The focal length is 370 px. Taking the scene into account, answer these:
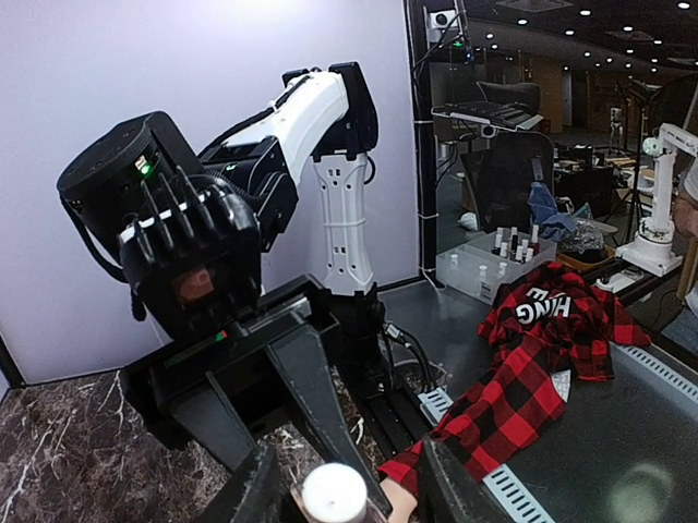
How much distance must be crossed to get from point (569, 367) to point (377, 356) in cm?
31.4

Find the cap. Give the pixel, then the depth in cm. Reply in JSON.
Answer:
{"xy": [333, 494], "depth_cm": 7.7}

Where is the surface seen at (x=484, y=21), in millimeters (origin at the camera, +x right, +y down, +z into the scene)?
(1659, -2776, 3461)

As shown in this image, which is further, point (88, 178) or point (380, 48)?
point (380, 48)

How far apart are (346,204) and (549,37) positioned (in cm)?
500.2

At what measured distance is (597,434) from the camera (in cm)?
38.8

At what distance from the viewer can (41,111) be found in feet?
1.60

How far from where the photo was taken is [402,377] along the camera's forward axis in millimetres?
565

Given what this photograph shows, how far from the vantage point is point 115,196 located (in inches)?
5.82

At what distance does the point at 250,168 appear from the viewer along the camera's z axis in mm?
246

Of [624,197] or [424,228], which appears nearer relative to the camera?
[424,228]

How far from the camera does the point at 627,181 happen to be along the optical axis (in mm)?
3071

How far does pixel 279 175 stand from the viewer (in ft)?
0.86

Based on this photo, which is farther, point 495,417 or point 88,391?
point 88,391

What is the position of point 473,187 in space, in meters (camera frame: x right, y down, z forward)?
(0.529, -0.297, 1.401)

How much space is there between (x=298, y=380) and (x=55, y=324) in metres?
0.77

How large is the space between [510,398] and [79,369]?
0.85 m

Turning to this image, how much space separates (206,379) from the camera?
0.433 ft

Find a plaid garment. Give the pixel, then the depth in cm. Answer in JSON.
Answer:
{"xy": [534, 349], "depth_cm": 48.4}
